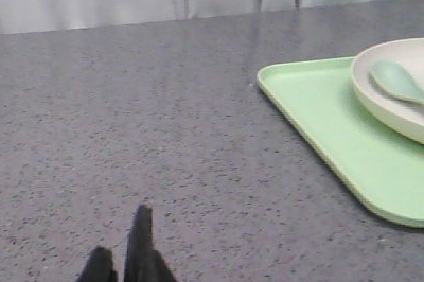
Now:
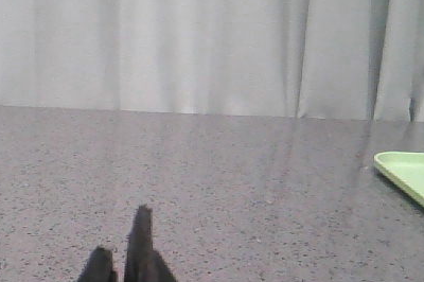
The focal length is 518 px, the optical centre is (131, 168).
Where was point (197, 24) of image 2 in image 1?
out of view
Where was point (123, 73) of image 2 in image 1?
out of view
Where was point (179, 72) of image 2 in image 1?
out of view
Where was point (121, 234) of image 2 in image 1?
[20, 220]
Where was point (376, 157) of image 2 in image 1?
[259, 74]
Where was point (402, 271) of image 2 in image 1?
[278, 217]
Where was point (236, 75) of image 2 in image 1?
out of view
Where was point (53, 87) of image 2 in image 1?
out of view
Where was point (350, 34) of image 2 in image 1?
out of view
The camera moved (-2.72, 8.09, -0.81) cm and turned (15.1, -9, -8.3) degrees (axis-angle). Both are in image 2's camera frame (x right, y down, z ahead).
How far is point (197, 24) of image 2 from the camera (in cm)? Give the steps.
In image 1: out of view, so can't triangulate
Depth by eye ≈ 72.1 cm
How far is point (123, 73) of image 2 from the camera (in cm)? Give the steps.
In image 1: out of view, so can't triangulate
Depth by eye ≈ 74.5 cm
